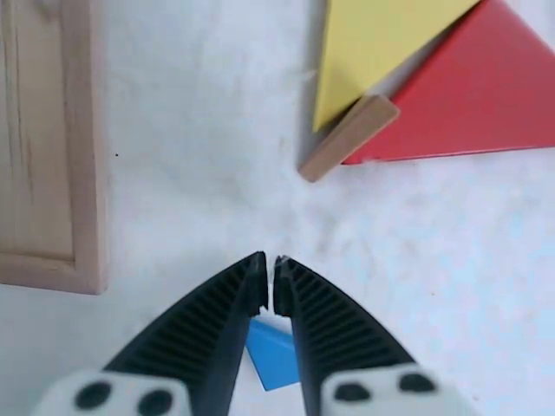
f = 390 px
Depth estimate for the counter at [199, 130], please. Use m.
0.146 metres

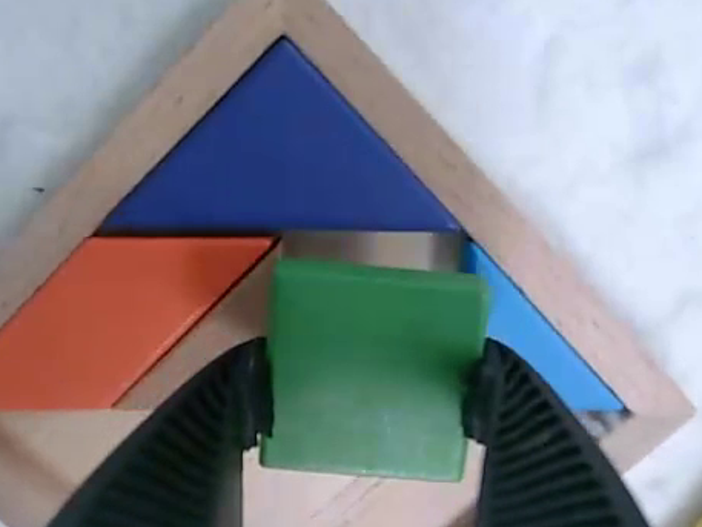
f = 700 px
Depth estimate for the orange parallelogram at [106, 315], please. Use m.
0.142 metres

